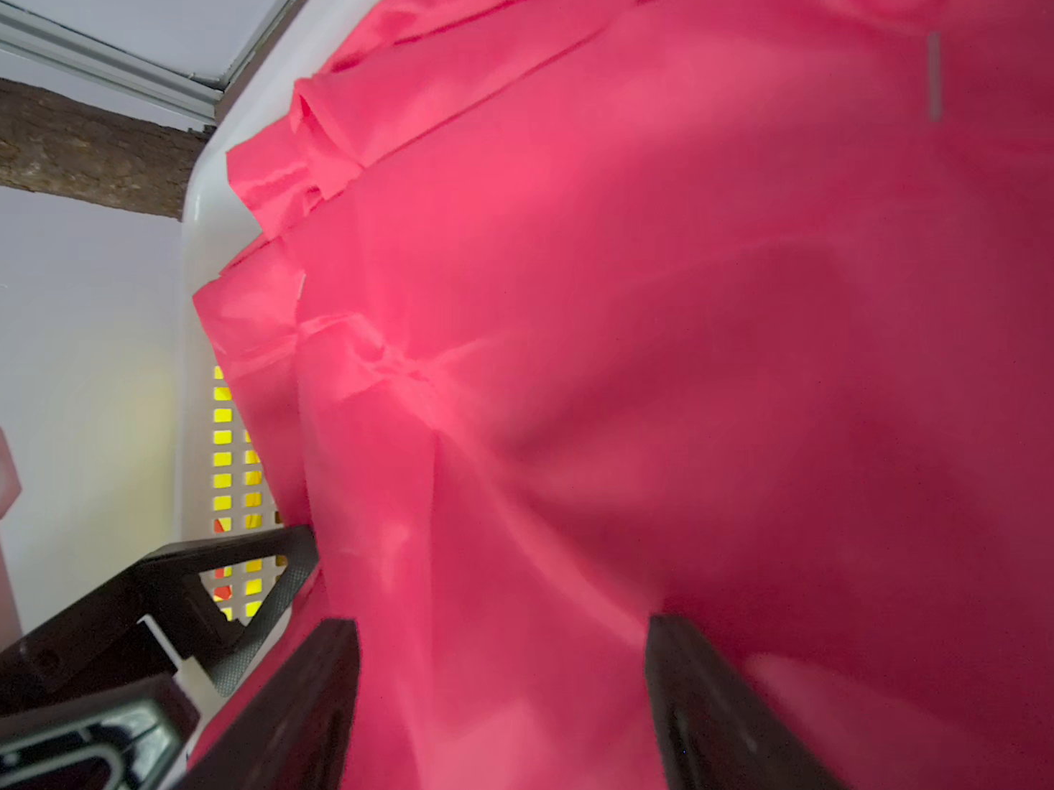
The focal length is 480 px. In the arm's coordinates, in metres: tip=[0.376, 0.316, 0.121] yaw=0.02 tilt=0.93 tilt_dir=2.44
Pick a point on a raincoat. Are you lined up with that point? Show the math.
Raincoat: pixel (664, 313)
Going straight down, the gripper lands at: (564, 620)
Error right in the picture ≈ 0.027 m
Error up in the picture ≈ 0.061 m
Picture right, in the arm's axes = (cos(yaw), sin(yaw)) = (cos(0.02), sin(0.02)) = (1.000, 0.020)
Picture up, in the arm's axes = (-sin(yaw), cos(yaw)) = (-0.020, 1.000)
Move = error right · picture right + error up · picture up = 0.027 · (1.000, 0.020) + 0.061 · (-0.020, 1.000) = (0.026, 0.062) m
New position = tip + move = (0.376, 0.316) + (0.026, 0.062) = (0.402, 0.378) m
Length of the move = √(0.026² + 0.062²) = 0.067 m
Lined up (within 0.02 m)? 0.067 ≥ 0.02, so no
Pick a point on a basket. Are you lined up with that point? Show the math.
Basket: pixel (201, 238)
Going straight down, the gripper lands at: (564, 620)
Error right in the picture ≈ -0.199 m
Error up in the picture ≈ 0.128 m
Picture right, in the arm's axes = (cos(yaw), sin(yaw)) = (cos(0.02), sin(0.02)) = (1.000, 0.020)
Picture up, in the arm's axes = (-sin(yaw), cos(yaw)) = (-0.020, 1.000)
Move = error right · picture right + error up · picture up = -0.199 · (1.000, 0.020) + 0.128 · (-0.020, 1.000) = (-0.202, 0.124) m
New position = tip + move = (0.376, 0.316) + (-0.202, 0.124) = (0.174, 0.440) m
Length of the move = √((-0.202)² + 0.124²) = 0.237 m
Lined up (within 0.02 m)? 0.237 ≥ 0.02, so no
